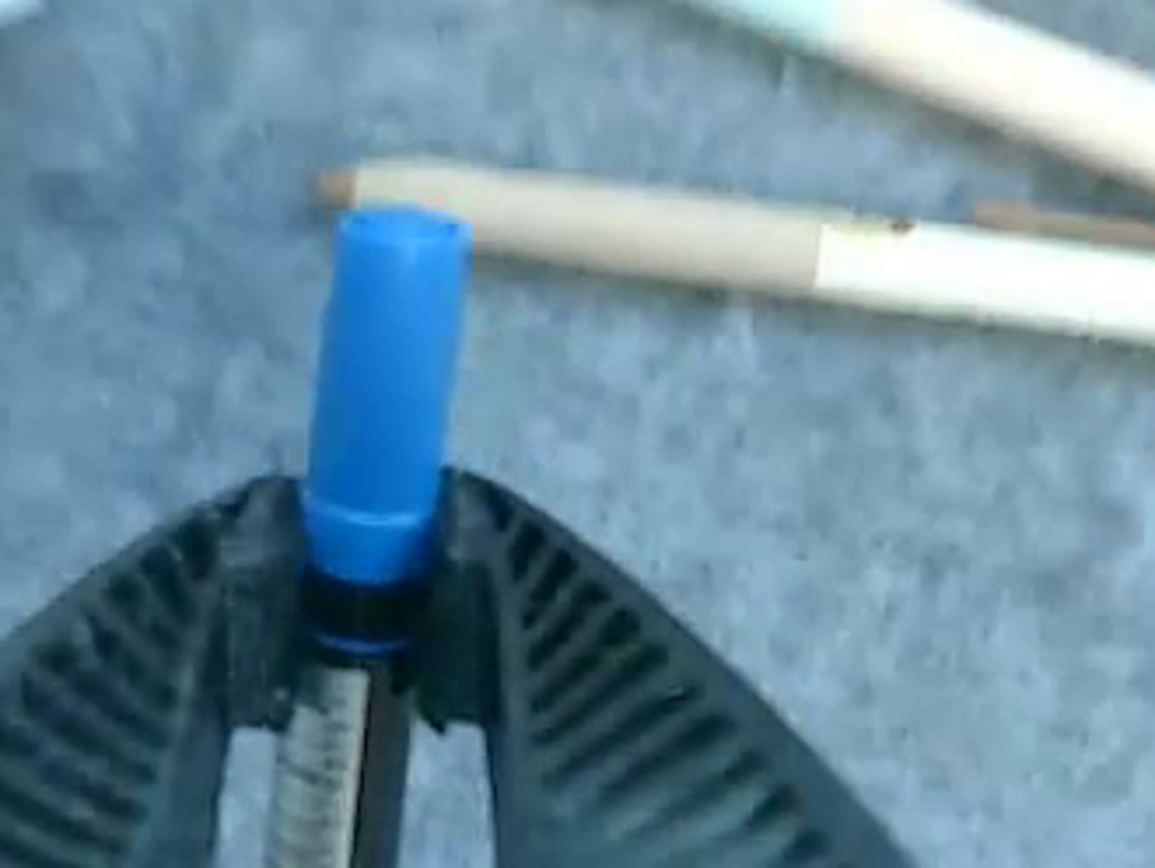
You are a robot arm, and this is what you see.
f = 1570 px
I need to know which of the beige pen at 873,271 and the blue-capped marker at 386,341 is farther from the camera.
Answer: the beige pen
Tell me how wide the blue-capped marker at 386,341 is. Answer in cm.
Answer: about 1.0 cm
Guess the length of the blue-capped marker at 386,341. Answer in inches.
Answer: about 1.2 in
